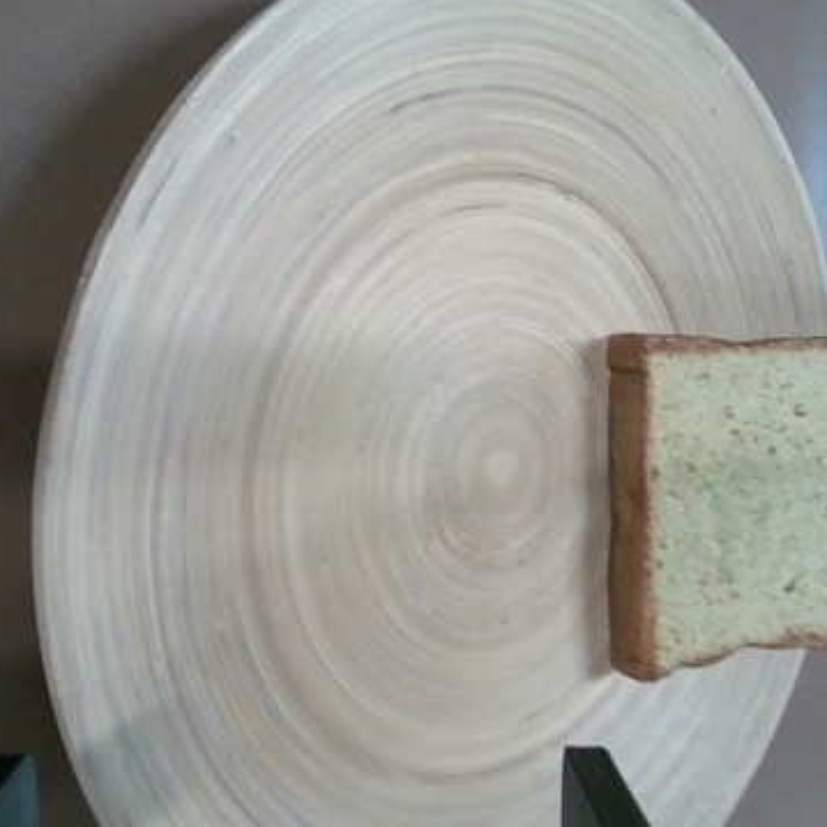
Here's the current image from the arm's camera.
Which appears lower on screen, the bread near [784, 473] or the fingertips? The fingertips are lower in the photo.
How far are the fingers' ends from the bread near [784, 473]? About 22.1 cm straight-line.
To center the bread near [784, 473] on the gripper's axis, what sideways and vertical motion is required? Go 15.9 cm right and 3.5 cm up.
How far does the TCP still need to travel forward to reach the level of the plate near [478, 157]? 10.3 cm.
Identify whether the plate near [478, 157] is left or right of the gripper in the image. Going by the photo, right.
